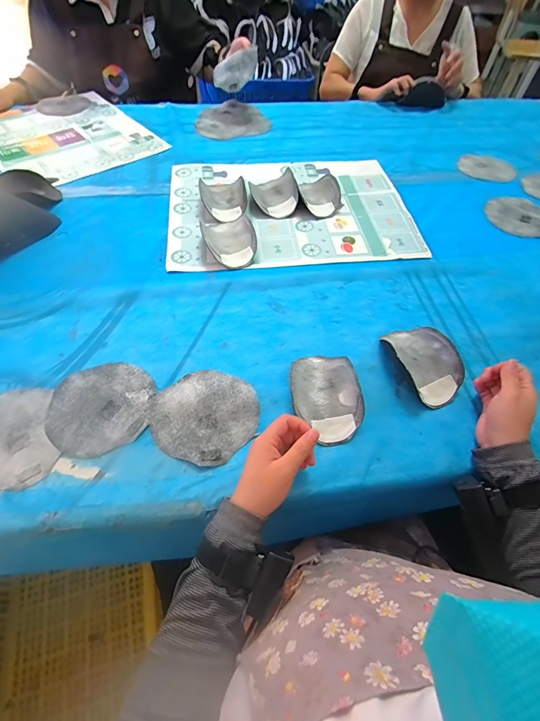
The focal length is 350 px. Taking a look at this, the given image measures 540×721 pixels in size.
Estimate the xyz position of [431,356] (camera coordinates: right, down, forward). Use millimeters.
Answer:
(255, -6, 554)

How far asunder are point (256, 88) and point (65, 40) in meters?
1.29

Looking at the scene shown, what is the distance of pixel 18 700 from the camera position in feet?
2.92

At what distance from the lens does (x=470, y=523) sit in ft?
1.90

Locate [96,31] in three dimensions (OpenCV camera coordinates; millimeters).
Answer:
(-545, -1032, 1102)

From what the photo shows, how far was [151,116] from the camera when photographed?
1.05 meters

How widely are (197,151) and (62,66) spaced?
26.66 inches

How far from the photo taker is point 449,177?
0.94 m

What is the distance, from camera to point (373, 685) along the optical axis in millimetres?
218

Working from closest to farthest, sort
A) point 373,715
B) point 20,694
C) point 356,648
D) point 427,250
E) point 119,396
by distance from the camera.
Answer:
point 373,715 < point 356,648 < point 119,396 < point 427,250 < point 20,694

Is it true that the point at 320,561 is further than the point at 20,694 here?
No

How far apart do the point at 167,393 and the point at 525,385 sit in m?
0.50

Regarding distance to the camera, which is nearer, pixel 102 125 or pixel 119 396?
pixel 119 396

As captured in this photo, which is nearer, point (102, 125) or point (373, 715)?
point (373, 715)

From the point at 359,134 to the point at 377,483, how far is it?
100.0 centimetres

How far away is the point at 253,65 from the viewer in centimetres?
94.9

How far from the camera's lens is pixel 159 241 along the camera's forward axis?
2.357 feet

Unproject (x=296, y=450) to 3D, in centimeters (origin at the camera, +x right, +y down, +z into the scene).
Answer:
(3.0, 10.2, 39.7)

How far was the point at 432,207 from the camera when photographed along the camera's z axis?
83.2 centimetres

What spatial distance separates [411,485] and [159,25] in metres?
1.48

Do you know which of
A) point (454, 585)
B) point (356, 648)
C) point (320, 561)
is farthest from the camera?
point (320, 561)

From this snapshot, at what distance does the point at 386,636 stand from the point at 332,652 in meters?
0.04

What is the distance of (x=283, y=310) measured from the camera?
627 millimetres
